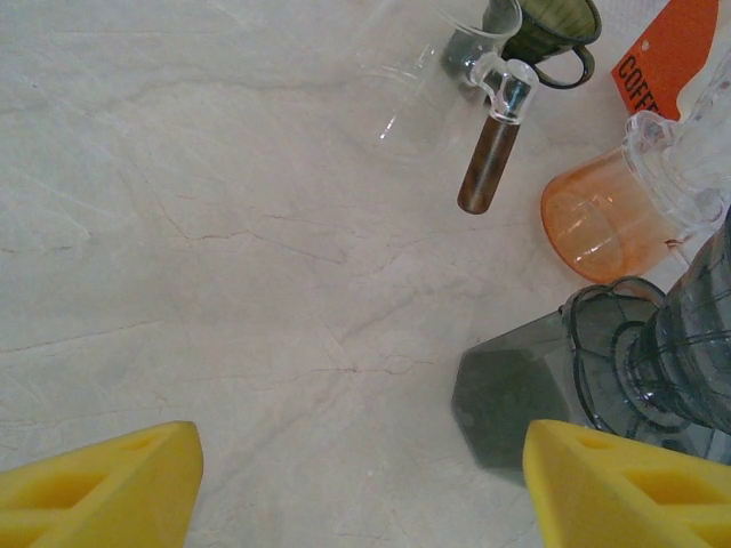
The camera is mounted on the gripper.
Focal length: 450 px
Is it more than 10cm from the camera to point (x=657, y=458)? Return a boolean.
false
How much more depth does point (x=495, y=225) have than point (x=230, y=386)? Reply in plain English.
Looks like 11.6cm.
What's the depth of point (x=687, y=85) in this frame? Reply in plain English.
It's 42.2cm away.
